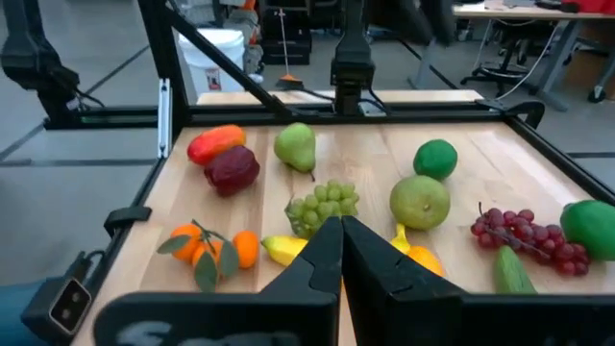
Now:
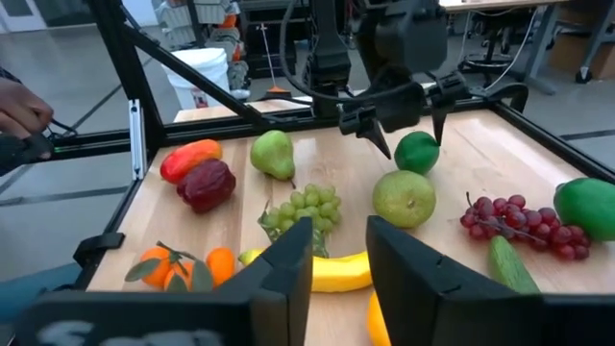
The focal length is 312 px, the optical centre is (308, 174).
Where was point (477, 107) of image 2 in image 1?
[492, 119]
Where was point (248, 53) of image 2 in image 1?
[264, 38]
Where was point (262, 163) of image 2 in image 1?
[286, 154]
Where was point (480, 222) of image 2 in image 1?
[490, 231]
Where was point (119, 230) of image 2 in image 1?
[146, 204]
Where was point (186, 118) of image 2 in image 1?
[210, 101]
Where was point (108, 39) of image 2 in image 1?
[147, 19]
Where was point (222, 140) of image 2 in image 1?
[245, 127]
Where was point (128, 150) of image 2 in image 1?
[153, 127]
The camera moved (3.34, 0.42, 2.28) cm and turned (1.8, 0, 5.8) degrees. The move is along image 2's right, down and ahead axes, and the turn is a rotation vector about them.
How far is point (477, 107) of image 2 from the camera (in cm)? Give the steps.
Same point in image 1: (492, 119)
Lens distortion: small
With the camera's turn undone = (492, 119) rotated by (-1.8, 0, -5.8) degrees = (485, 111)
Parallax in x = 485 − 477 = 8 px, too small to triangulate
Depth by eye ≈ 68.2 cm
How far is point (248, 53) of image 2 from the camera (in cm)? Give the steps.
Same point in image 1: (264, 38)
Lens distortion: small
With the camera's turn undone = (264, 38) rotated by (-1.8, 0, -5.8) degrees = (252, 55)
Parallax in x = 252 − 248 = 4 px, too small to triangulate
Depth by eye ≈ 348.9 cm
